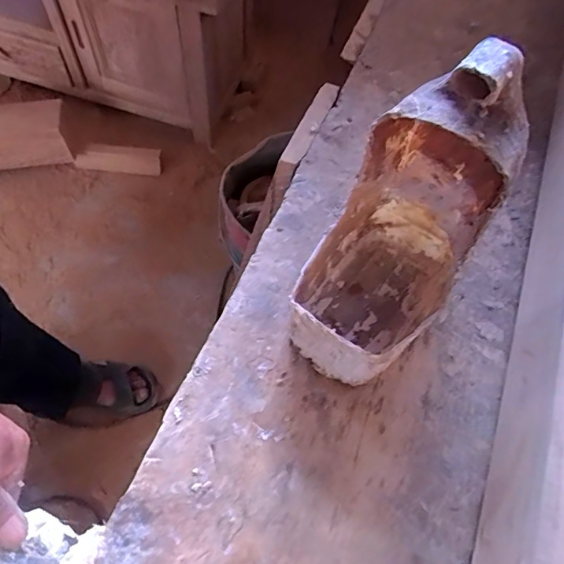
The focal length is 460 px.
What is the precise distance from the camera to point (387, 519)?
32.8 cm

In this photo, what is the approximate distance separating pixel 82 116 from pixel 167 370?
86.6 centimetres

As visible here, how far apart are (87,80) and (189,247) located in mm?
637

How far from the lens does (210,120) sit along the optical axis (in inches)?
56.20

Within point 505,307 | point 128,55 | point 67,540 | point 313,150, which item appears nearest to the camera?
point 67,540

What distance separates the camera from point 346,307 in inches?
16.10

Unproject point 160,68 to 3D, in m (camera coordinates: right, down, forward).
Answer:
(-0.344, -0.603, 1.288)

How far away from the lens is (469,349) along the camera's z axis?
1.310 ft

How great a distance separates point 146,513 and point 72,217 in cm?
113.2

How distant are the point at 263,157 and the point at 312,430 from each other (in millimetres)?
743

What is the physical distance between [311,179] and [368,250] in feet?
0.347

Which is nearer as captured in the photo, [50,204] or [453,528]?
[453,528]

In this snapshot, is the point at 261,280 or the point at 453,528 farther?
the point at 261,280

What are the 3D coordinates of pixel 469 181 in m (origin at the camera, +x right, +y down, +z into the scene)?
(0.144, -0.077, 0.349)

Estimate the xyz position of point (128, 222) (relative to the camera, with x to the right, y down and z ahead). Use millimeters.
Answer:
(-432, -168, 1284)

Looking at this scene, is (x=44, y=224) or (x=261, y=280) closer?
(x=261, y=280)

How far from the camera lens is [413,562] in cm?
31.7

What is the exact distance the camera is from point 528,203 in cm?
49.0

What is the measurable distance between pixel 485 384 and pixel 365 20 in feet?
1.838

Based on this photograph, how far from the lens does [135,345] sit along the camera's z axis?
113.7 cm

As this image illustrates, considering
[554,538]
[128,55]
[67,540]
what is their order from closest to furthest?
[554,538]
[67,540]
[128,55]

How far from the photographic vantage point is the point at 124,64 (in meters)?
1.305

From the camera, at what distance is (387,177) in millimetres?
383
